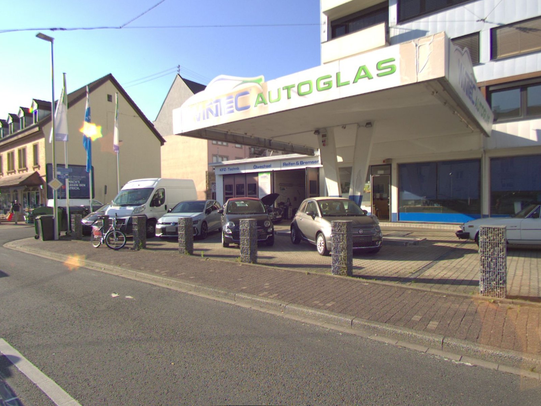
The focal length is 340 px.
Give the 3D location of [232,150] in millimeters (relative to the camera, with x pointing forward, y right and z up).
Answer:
(44243, -5053, 6793)

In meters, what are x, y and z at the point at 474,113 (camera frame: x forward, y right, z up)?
(9.62, 5.61, 2.40)

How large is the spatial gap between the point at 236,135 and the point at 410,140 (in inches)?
319

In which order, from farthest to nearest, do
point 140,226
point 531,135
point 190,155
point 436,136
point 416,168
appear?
point 190,155 → point 416,168 → point 436,136 → point 531,135 → point 140,226

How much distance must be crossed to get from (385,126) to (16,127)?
35053 mm

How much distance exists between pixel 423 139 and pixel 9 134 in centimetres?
3689

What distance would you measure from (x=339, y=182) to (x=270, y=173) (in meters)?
10.2

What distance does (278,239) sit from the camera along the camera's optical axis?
12.2 metres

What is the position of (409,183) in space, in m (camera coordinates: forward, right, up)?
(16.53, 6.60, 0.92)

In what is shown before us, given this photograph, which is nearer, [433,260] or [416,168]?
[433,260]

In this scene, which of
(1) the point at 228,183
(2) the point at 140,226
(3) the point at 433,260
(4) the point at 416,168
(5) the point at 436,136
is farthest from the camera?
(1) the point at 228,183

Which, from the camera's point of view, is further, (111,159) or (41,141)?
(111,159)

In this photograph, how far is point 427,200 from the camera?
1604 centimetres

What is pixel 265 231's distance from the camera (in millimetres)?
10162

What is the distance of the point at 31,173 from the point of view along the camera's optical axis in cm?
2821

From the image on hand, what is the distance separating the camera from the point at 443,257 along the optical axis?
8.38 metres

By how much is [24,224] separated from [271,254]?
25.7 m

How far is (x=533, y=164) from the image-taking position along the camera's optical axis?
13.8 metres

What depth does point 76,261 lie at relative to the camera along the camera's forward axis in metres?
9.08

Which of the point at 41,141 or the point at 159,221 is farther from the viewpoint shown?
the point at 41,141

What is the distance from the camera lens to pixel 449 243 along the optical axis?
11.0m

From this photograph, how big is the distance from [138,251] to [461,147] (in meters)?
13.4

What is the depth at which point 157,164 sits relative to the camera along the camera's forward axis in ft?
115
